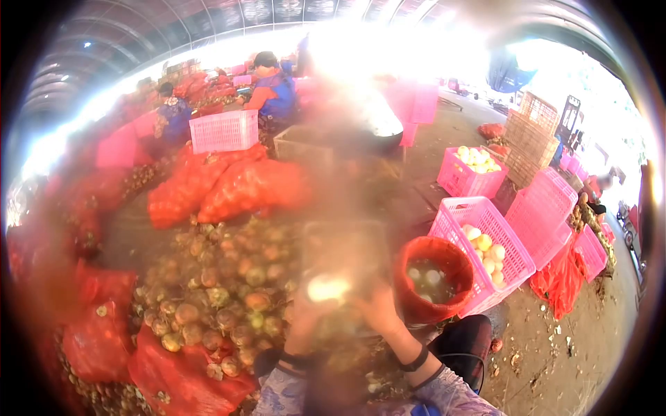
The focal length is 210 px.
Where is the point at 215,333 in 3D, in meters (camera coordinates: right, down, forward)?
(-0.428, 0.454, 0.617)

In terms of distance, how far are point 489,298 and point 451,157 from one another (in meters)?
1.004

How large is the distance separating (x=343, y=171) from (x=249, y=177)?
624 millimetres

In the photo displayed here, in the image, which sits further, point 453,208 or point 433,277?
point 453,208

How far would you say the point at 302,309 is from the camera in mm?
386

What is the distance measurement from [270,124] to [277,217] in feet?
3.351

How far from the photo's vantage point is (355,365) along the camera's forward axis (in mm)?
688

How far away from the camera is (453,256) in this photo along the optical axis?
740 millimetres

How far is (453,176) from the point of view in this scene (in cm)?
127.1

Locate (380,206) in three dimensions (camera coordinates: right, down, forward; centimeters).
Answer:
(37.0, -4.6, 152.5)

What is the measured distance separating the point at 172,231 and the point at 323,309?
54.15 inches

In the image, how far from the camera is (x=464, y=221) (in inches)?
40.16

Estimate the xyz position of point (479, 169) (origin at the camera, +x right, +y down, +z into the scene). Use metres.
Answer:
(0.962, -0.273, 1.105)

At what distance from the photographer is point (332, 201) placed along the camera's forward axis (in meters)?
1.393

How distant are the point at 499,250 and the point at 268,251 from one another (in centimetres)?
114.4

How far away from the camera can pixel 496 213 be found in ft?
2.803

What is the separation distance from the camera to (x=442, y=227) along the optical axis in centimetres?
90.1

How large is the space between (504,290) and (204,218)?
159.0cm

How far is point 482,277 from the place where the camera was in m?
0.622
